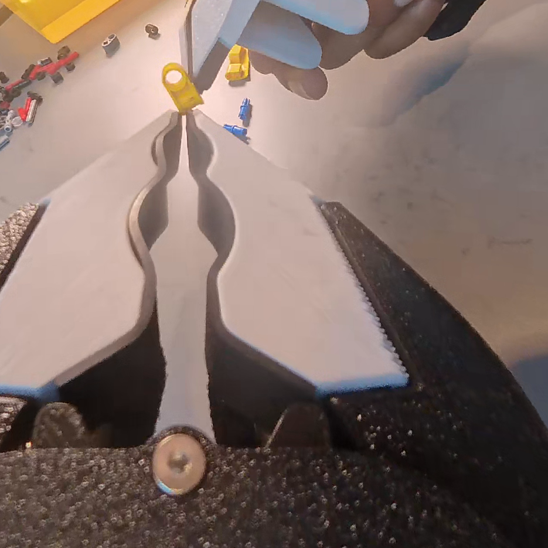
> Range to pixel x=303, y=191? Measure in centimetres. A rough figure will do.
10 cm.
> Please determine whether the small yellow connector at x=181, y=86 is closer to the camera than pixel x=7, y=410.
Nope.
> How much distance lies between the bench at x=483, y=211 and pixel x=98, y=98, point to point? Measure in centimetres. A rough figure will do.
25 cm.
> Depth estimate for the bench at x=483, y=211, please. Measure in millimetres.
214 mm.
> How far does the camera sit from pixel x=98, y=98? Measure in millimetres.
308 mm.
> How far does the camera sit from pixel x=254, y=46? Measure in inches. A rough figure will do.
7 in.
